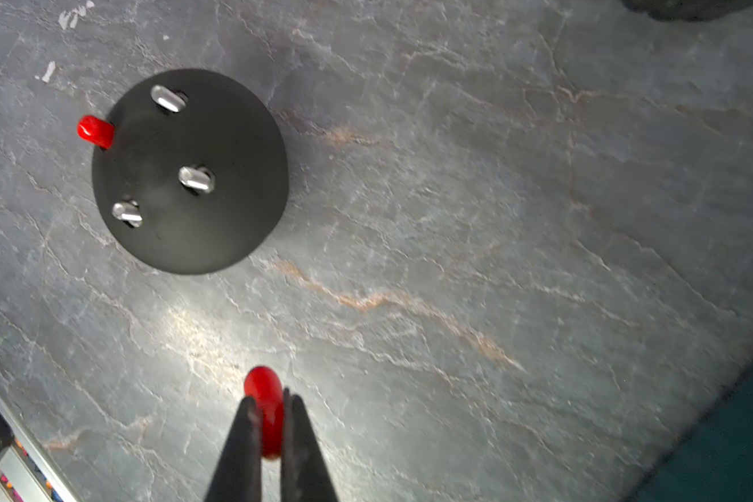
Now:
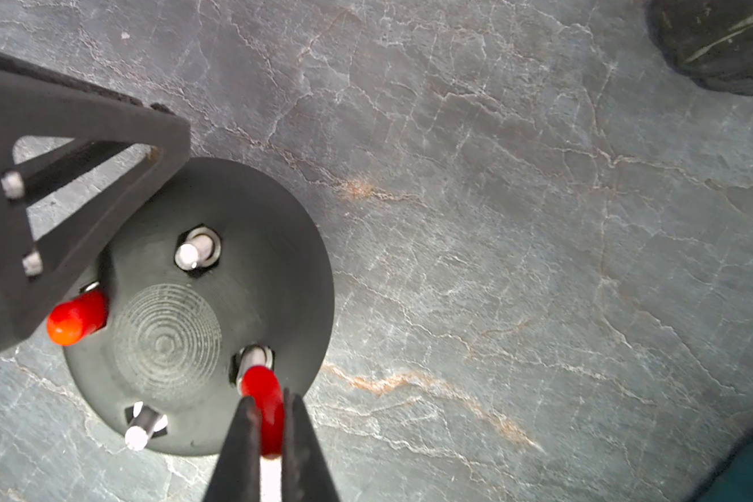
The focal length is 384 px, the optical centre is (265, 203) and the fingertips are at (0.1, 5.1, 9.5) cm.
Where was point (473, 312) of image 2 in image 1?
[445, 237]
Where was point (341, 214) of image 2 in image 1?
[326, 157]
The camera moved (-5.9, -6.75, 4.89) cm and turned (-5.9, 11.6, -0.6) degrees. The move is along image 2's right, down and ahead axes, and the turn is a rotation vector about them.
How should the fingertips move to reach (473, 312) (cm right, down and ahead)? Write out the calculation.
Match in image 1: (445, 237)
Lens distortion: small
Without the rotation = (445, 237) rotated by (5.9, -11.6, 0.6) degrees = (357, 198)
Parallax in x = 357 − 473 = -116 px
Pixels from centre = 357 − 265 = 92 px
Depth = (focal length × move right − pixels from centre × move ahead) / parallax = (384 × (-5.9) − 92 × 4.89) / (-116) = (-2265.6 − 449.88) / (-116) = -2715.48 / (-116) = 23.4 cm
Right of the camera ≈ 12.6 cm
Down from the camera ≈ 6.2 cm
From the fingertips = (right, down, depth) − fingertips = (12.6, 6.2, 23.4) − (0.1, 5.1, 9.5) = (12.5, 1.1, 13.9) cm
Would closing now pinch that exact spot? no
